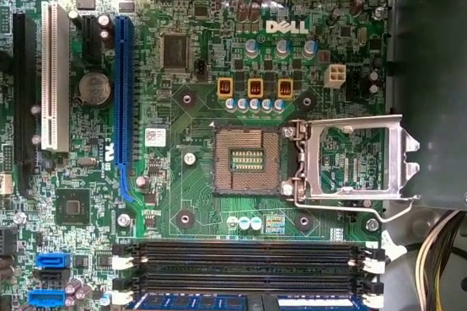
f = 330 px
Q: The ram — depth?
A: approximately 193 millimeters
Q: The open processor socket width?
A: approximately 40 millimeters
Q: Not the pixel distance, the real one: how far is the green motherboard at pixel column 179, row 182 from the ram at pixel column 196, row 302?
A: approximately 74 millimeters
